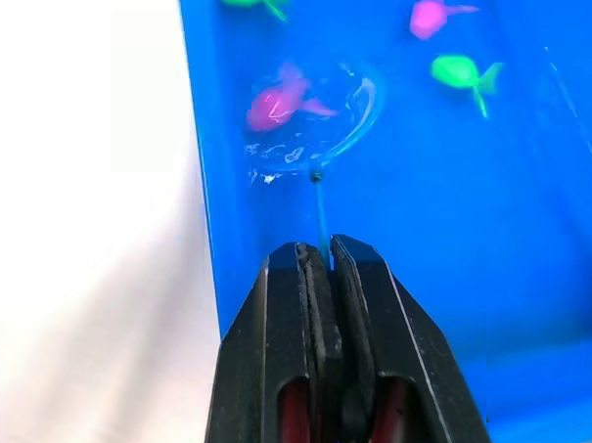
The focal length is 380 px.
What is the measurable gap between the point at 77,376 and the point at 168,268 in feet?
0.18

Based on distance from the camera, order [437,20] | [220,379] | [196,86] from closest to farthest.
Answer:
[220,379] → [196,86] → [437,20]

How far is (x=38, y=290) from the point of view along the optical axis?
0.552 feet

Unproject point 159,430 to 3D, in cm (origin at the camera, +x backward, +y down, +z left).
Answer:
(-15.0, 8.2, 5.4)

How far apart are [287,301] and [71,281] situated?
14.3 centimetres

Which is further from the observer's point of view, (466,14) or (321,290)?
(466,14)

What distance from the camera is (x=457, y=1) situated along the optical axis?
197 millimetres

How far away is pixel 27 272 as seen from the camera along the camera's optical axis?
171mm

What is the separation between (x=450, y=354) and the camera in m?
0.06

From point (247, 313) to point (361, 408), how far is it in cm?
2.4

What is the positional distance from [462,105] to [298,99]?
82 mm

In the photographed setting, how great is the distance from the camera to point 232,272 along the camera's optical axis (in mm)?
139

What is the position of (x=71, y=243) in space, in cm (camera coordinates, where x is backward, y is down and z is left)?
(-17.5, 1.0, 10.3)

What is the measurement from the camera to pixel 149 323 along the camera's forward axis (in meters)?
0.16

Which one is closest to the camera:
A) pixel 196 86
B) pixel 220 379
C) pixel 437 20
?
pixel 220 379

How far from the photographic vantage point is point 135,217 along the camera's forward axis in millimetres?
176

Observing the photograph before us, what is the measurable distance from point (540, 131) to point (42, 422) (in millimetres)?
257

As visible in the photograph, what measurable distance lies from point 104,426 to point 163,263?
6.8cm

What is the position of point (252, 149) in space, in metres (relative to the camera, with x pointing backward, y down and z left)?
(-0.166, -0.031, 0.019)

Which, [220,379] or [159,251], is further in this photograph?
[159,251]

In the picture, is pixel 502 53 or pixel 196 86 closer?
pixel 196 86

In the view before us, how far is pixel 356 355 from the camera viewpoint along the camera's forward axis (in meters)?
0.06

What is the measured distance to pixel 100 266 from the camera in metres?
0.17
